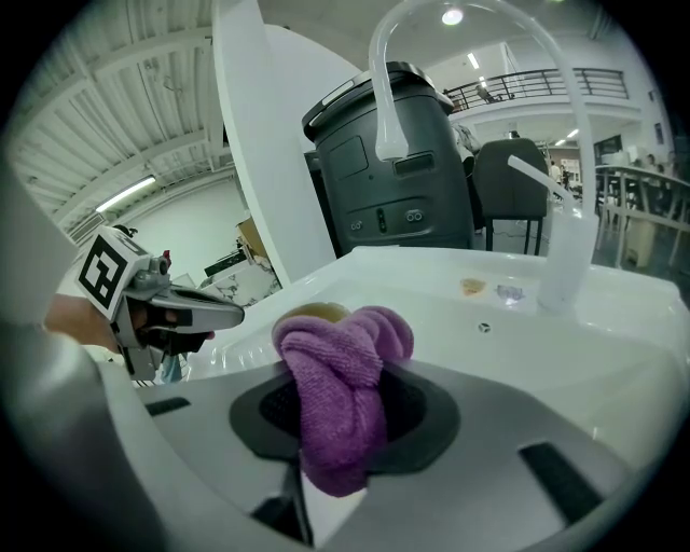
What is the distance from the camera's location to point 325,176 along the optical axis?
0.618 metres

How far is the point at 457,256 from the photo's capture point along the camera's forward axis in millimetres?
255

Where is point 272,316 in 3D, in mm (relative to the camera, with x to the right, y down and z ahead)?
(-142, 86, 296)

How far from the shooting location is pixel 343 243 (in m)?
0.708

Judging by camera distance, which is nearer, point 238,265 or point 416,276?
point 416,276

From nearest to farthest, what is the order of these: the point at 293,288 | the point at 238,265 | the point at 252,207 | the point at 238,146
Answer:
1. the point at 293,288
2. the point at 238,146
3. the point at 252,207
4. the point at 238,265

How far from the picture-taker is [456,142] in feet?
1.222

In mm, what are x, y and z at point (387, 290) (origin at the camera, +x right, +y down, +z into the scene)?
(76, 32, 283)

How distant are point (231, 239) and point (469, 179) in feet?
11.501

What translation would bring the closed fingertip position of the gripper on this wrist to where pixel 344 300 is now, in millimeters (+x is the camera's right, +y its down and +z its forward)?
(6, 0, 200)

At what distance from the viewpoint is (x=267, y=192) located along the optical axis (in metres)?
0.497

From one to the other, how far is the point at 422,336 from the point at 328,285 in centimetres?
22.5

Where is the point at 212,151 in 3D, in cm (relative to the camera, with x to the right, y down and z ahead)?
(-194.0, -177.8, 164.9)

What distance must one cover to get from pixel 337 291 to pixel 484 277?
10.35 inches

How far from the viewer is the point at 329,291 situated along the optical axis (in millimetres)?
339

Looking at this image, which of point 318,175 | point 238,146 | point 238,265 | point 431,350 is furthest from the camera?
point 238,265

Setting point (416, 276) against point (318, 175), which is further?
point (318, 175)

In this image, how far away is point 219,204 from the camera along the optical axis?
96.31 inches

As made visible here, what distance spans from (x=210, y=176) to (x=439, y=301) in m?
3.662

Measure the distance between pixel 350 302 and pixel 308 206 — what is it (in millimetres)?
464

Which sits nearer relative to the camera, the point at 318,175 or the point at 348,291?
the point at 348,291

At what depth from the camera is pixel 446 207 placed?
1.383 ft

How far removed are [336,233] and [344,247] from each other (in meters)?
0.084

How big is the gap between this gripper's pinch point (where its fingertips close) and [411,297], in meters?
0.180

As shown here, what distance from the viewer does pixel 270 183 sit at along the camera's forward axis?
1.627 ft

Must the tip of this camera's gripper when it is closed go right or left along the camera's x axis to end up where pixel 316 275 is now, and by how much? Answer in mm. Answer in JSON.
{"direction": "left", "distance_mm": 62}

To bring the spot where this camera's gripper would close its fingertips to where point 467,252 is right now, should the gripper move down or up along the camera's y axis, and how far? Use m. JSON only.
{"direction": "up", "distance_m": 0.088}
